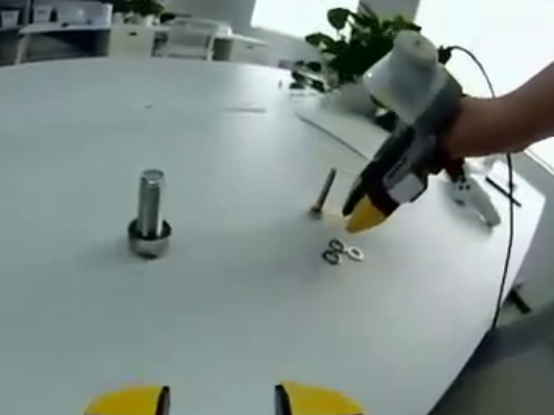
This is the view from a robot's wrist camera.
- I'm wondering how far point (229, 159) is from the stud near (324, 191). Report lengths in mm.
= 146
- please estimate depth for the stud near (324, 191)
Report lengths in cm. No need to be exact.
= 37
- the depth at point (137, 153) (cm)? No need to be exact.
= 39
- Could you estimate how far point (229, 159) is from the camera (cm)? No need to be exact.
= 44
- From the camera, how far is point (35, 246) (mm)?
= 218
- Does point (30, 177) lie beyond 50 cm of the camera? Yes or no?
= No.
